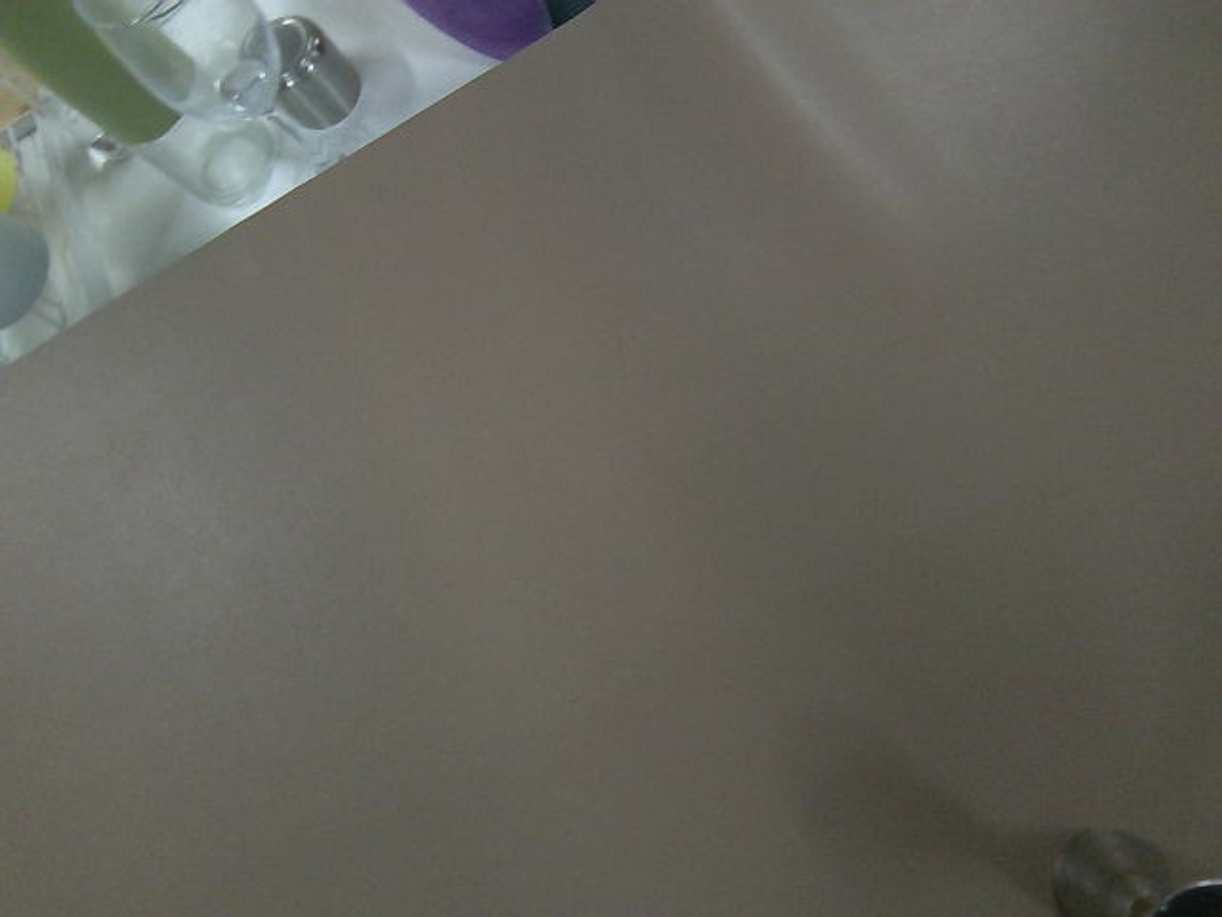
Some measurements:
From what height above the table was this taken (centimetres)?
approx. 39.2 centimetres
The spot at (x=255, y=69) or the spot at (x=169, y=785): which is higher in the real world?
the spot at (x=255, y=69)
